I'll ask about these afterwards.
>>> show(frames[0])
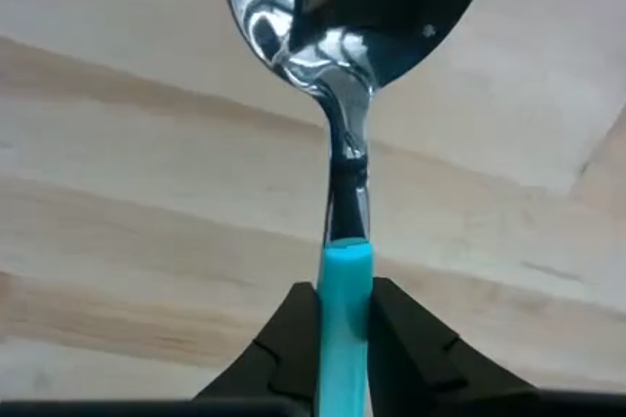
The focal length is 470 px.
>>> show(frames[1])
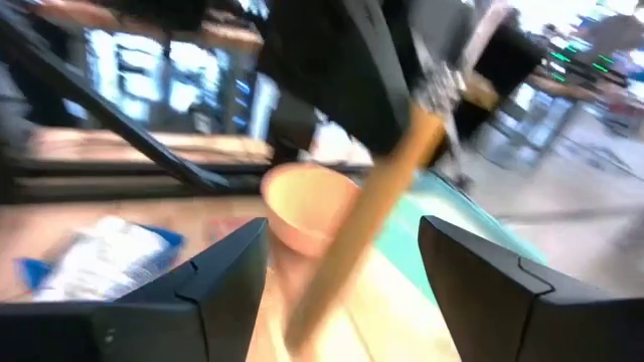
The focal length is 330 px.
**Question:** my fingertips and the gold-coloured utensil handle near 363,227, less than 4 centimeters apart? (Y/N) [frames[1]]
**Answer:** Y

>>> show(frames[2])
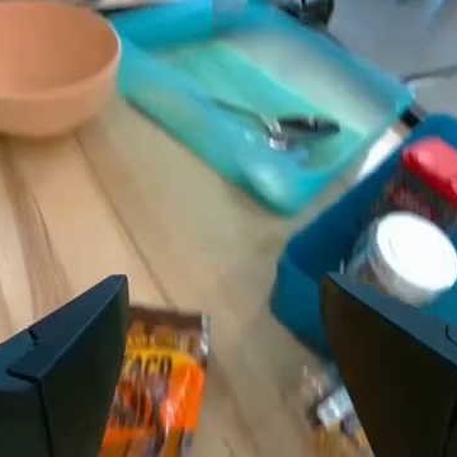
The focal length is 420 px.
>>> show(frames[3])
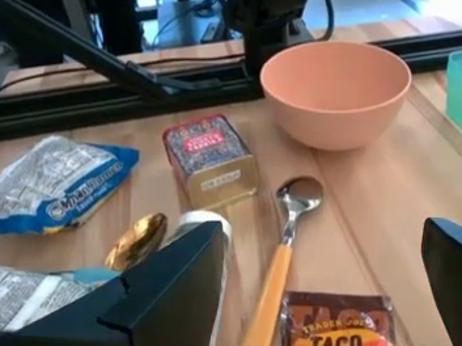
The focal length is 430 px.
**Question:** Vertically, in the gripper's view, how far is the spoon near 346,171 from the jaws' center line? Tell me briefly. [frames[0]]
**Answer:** Moving 3.3 centimeters up aligns it.

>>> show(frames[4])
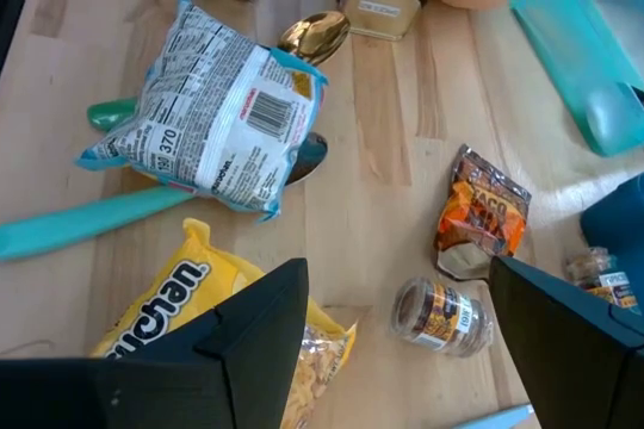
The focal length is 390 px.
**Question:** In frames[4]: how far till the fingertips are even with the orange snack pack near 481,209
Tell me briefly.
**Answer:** That'd be 18.9 centimeters.

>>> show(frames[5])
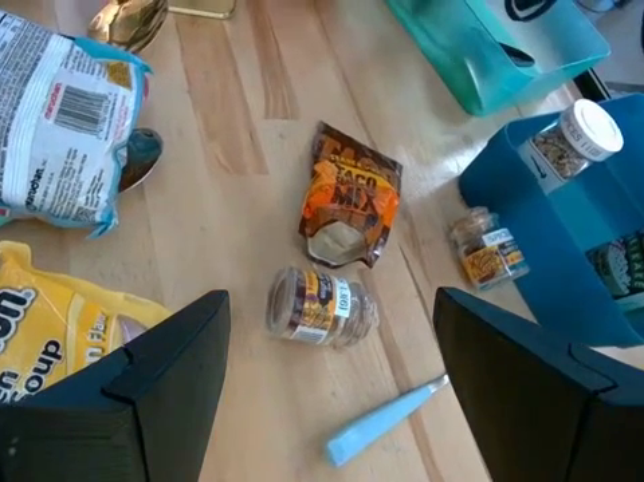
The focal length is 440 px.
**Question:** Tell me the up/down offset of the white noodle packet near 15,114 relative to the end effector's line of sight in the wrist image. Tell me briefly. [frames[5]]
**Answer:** 3.8 centimeters up in the wrist view.

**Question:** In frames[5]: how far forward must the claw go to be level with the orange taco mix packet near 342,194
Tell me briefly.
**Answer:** That'd be 20.0 centimeters.

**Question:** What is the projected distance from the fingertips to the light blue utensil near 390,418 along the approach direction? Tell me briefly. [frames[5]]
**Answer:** 11.0 centimeters from the fingertips.

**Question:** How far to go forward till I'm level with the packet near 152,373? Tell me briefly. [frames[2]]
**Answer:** Roughly 10.8 centimeters.

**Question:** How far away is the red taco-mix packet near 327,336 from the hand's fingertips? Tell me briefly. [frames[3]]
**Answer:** Approximately 20.0 centimeters.

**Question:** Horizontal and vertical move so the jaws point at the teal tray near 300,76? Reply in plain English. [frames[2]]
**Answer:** 10.8 centimeters to the right and 5.0 centimeters up to line up with the teal tray near 300,76.

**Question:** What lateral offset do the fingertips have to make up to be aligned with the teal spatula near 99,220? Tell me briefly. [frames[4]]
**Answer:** That's 16.3 centimeters to the left.

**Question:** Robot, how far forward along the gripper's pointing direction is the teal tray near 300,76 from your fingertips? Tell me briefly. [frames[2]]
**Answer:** 41.2 centimeters forward.

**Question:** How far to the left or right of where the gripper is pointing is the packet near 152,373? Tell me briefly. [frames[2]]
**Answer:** I'd say 3.7 centimeters to the left.

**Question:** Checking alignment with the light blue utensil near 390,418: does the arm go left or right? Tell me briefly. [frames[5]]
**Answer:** Should be right.

